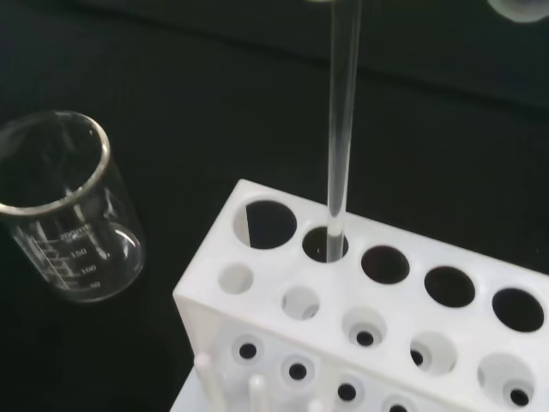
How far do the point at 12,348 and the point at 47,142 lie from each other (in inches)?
4.77

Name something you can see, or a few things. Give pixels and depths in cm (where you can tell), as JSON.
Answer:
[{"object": "glass rod", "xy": [341, 129]}, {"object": "rack", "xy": [421, 301], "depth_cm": 22.3}]

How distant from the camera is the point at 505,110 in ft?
1.37

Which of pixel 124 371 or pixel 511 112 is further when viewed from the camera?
pixel 511 112

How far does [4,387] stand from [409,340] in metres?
0.22

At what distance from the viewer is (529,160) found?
386 mm

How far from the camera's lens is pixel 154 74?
1.475 ft

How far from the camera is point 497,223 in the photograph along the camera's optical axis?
1.160ft

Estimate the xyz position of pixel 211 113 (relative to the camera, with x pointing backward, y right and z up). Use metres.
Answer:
(-0.420, -0.053, 0.075)

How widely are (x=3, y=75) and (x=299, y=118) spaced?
0.840 feet

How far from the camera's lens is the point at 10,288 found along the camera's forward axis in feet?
1.08

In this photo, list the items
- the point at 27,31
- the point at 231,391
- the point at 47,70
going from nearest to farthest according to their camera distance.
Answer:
the point at 231,391, the point at 47,70, the point at 27,31

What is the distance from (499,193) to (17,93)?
0.39 m

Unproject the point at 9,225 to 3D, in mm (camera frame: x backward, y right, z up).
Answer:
(-256, -129, -9)

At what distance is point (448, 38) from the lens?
47.3cm

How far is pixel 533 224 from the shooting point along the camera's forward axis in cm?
35.3

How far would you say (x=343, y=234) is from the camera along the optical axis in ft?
0.80

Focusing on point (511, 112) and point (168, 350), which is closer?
point (168, 350)
